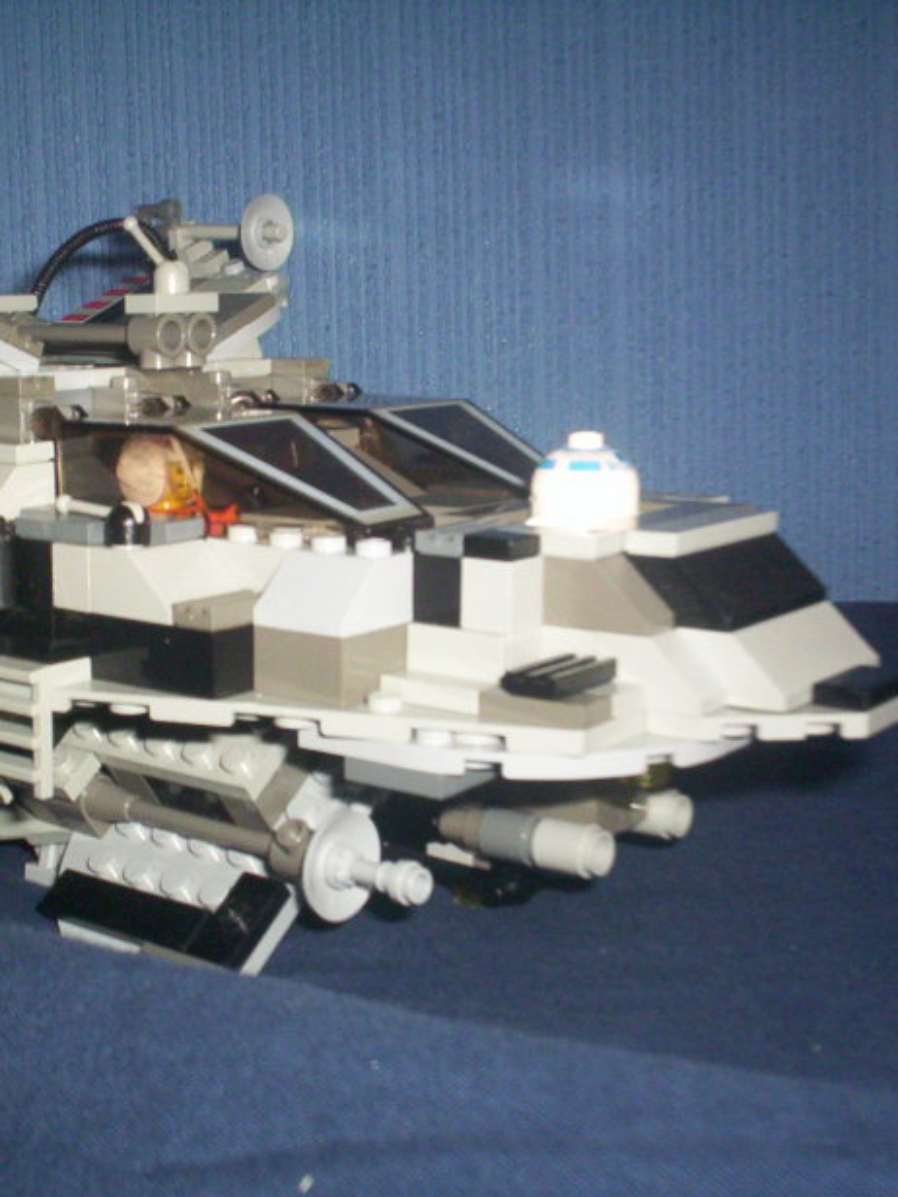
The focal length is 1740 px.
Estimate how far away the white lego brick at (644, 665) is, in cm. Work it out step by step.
Endpoints: (534, 660), (738, 660)
True size ≈ 2.8 cm
Size in pixels = 738 − 534 = 204 px
Distance = focal length × true size ÷ size in pixels = 1740 × 2.8 ÷ 204 = 23.9 cm
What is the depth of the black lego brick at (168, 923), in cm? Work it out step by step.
Endpoints: (50, 886), (289, 932)
True size ≈ 3.8 cm
Size in pixels = √((289 − 50)² + (932 − 886)²) = 243 px
Distance = focal length × true size ÷ size in pixels = 1740 × 3.8 ÷ 243 = 27.2 cm
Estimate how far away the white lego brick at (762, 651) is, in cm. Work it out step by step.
Endpoints: (672, 633), (877, 661)
True size ≈ 2.9 cm
Size in pixels = √((877 − 672)² + (661 − 633)²) = 207 px
Distance = focal length × true size ÷ size in pixels = 1740 × 2.9 ÷ 207 = 24.4 cm
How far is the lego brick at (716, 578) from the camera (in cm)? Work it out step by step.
Endpoints: (629, 558), (826, 596)
True size ≈ 2.9 cm
Size in pixels = √((826 − 629)² + (596 − 558)²) = 201 px
Distance = focal length × true size ÷ size in pixels = 1740 × 2.9 ÷ 201 = 25.1 cm
